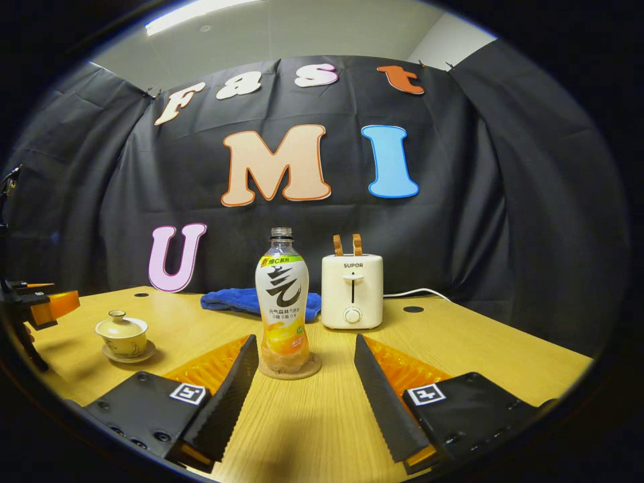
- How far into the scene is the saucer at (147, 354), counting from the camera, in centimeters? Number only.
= 20.0
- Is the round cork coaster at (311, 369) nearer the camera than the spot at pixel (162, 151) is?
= Yes.
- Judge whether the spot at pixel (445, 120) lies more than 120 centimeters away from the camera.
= No.
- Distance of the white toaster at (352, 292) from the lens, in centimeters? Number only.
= 41.1
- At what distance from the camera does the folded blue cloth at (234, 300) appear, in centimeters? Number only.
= 51.7
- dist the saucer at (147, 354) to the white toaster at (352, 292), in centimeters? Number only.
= 39.5
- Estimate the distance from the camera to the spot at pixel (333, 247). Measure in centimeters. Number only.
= 76.3
